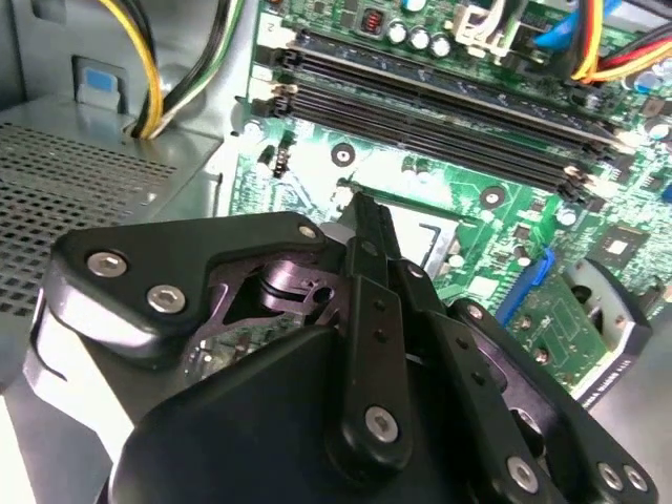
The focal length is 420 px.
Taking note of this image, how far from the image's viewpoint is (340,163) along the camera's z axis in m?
0.198

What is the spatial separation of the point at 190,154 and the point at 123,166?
3.1 cm

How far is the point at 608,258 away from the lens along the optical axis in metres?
0.214

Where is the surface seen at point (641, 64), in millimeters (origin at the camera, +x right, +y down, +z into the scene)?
(98, -59, 132)

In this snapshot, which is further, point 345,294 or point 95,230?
point 345,294

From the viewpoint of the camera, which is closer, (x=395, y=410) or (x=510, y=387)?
(x=395, y=410)

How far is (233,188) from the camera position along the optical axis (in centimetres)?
21.1

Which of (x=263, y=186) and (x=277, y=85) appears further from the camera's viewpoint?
(x=263, y=186)

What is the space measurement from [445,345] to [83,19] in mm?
204

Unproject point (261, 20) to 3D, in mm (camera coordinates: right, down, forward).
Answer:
(-29, -92, 166)

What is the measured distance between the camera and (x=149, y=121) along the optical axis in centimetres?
17.2

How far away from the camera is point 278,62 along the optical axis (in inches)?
6.31

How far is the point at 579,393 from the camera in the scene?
0.560 ft

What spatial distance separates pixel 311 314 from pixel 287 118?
4.16 inches

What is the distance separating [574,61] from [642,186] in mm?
93

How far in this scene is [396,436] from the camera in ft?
0.208

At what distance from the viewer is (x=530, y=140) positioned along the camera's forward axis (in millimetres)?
186

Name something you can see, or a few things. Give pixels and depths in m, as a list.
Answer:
- cpu (437, 245): 0.216 m
